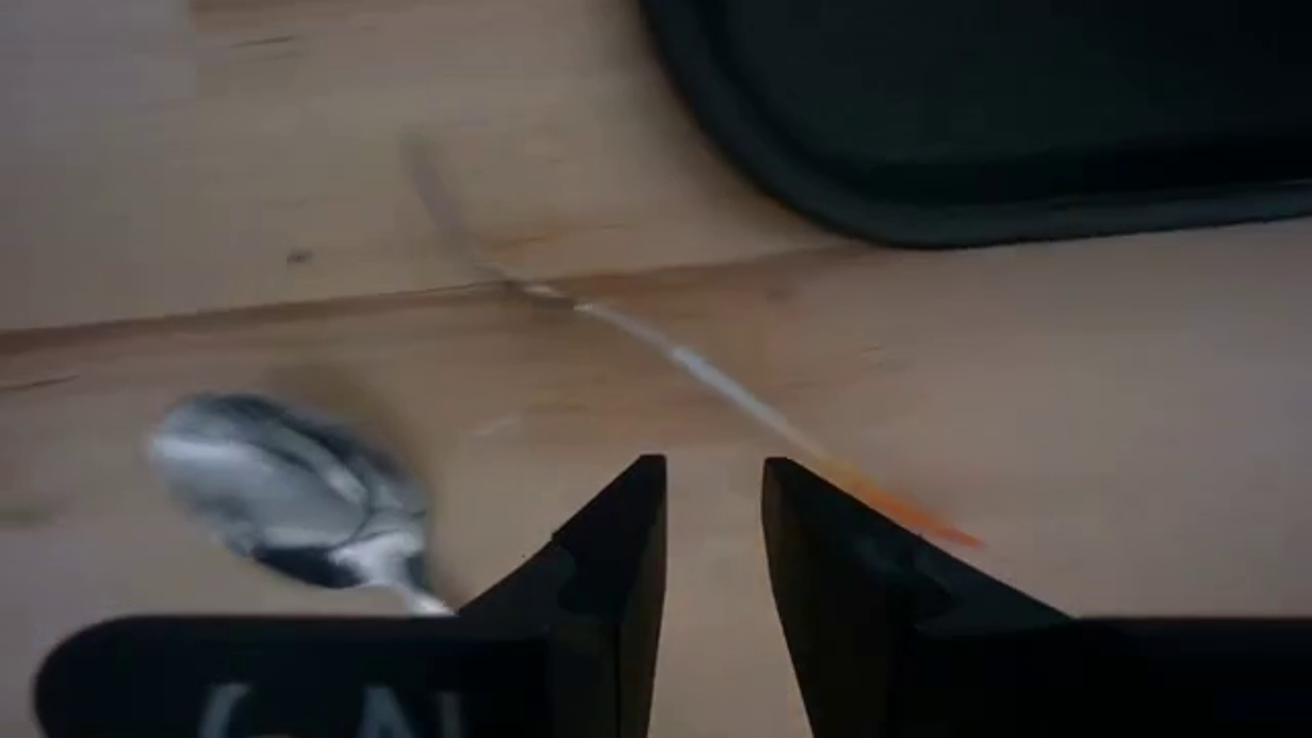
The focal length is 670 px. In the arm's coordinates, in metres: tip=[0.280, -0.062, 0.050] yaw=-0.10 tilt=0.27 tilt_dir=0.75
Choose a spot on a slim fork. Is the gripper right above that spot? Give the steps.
Slim fork: at (720, 384)
Spot straight below the gripper: (658, 415)
Offset right in the picture: about 0.016 m
Offset up in the picture: about 0.008 m
Picture right, in the arm's axes = (cos(yaw), sin(yaw)) = (cos(-0.10), sin(-0.10)) = (0.995, -0.100)
Picture up, in the arm's axes = (-sin(yaw), cos(yaw)) = (0.100, 0.995)
Move = offset right * picture right + offset up * picture up = 0.016 * (0.995, -0.100) + 0.008 * (0.100, 0.995) = (0.017, 0.006) m
New position = tip + move = (0.280, -0.062) + (0.017, 0.006) = (0.297, -0.056) m
Distance to move = sqrt(0.017^2 + 0.006^2) = 0.018 m
Lined up (within 0.02 m)? 0.018 < 0.02, so yes
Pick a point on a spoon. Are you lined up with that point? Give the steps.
Spoon: at (288, 493)
Spot straight below the gripper: (658, 415)
Offset right in the picture: about -0.088 m
Offset up in the picture: about -0.014 m
Picture right, in the arm's axes = (cos(yaw), sin(yaw)) = (cos(-0.10), sin(-0.10)) = (0.995, -0.100)
Picture up, in the arm's axes = (-sin(yaw), cos(yaw)) = (0.100, 0.995)
Move = offset right * picture right + offset up * picture up = -0.088 * (0.995, -0.100) + (-0.014) * (0.100, 0.995) = (-0.089, -0.005) m
New position = tip + move = (0.280, -0.062) + (-0.089, -0.005) = (0.191, -0.067) m
Distance to move = sqrt((-0.089)^2 + (-0.005)^2) = 0.089 m
Lined up (within 0.02 m)? 0.089 >= 0.02, so no
